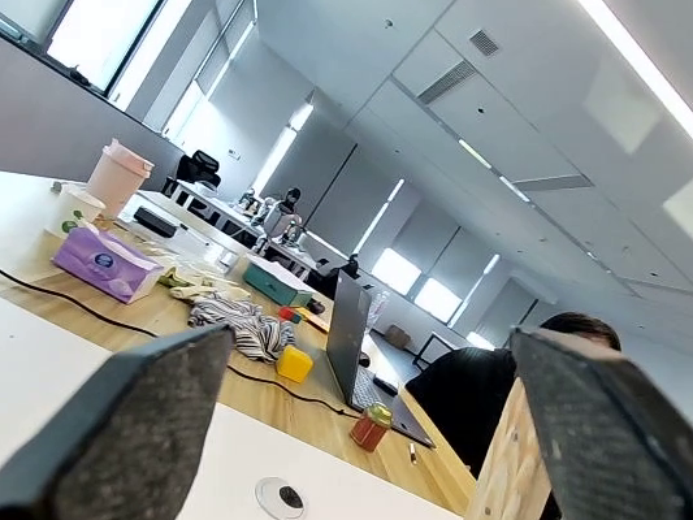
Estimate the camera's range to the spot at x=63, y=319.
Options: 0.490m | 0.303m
0.490m

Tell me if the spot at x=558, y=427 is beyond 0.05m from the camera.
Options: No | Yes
Yes

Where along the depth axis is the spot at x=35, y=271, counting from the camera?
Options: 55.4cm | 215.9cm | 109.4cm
55.4cm

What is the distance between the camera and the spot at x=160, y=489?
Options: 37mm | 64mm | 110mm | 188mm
64mm

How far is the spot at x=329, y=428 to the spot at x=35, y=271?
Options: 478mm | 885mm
478mm

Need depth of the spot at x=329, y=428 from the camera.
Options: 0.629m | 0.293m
0.629m

